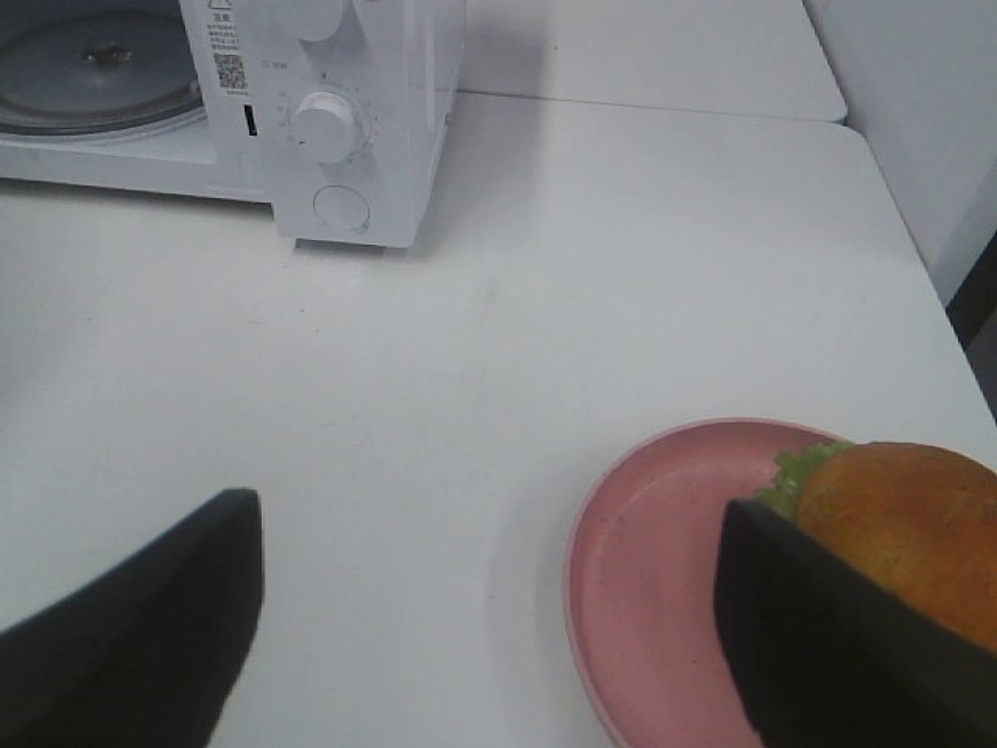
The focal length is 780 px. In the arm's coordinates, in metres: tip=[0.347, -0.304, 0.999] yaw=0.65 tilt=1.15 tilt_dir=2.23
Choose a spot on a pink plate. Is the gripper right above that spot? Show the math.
Pink plate: pixel (656, 577)
Where the gripper would land: below the picture
Error right in the picture ~ 0.077 m
Error up in the picture ~ 0.121 m
Picture right, in the arm's axes = (cos(yaw), sin(yaw)) = (cos(0.65), sin(0.65)) = (0.796, 0.605)
Picture up, in the arm's axes = (-sin(yaw), cos(yaw)) = (-0.605, 0.796)
Move = error right * picture right + error up * picture up = 0.077 * (0.796, 0.605) + 0.121 * (-0.605, 0.796) = (-0.012, 0.143) m
Target = tip + move = (0.347, -0.304) + (-0.012, 0.143) = (0.335, -0.161) m
Length of the move = sqrt((-0.012)**2 + 0.143**2) = 0.144 m
Lined up (within 0.02 m)? 0.144 >= 0.02, so no
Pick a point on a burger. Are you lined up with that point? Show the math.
Burger: pixel (912, 530)
Where the gripper would land: below the picture
Error right in the picture ~ 0.153 m
Error up in the picture ~ 0.090 m
Picture right, in the arm's axes = (cos(yaw), sin(yaw)) = (cos(0.65), sin(0.65)) = (0.796, 0.605)
Picture up, in the arm's axes = (-sin(yaw), cos(yaw)) = (-0.605, 0.796)
Move = error right * picture right + error up * picture up = 0.153 * (0.796, 0.605) + 0.090 * (-0.605, 0.796) = (0.067, 0.164) m
Target = tip + move = (0.347, -0.304) + (0.067, 0.164) = (0.414, -0.140) m
Length of the move = sqrt(0.067**2 + 0.164**2) = 0.177 m
Lined up (within 0.02 m)? 0.177 >= 0.02, so no
